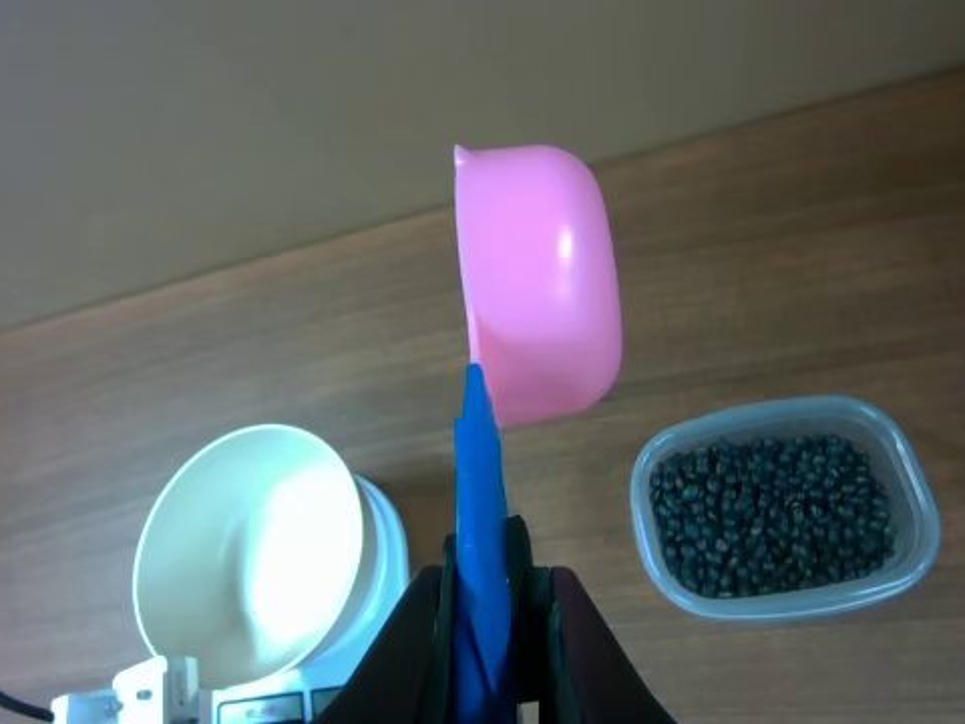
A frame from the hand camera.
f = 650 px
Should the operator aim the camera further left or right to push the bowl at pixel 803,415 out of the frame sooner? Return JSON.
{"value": "left"}
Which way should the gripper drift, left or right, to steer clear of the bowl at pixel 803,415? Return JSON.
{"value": "left"}
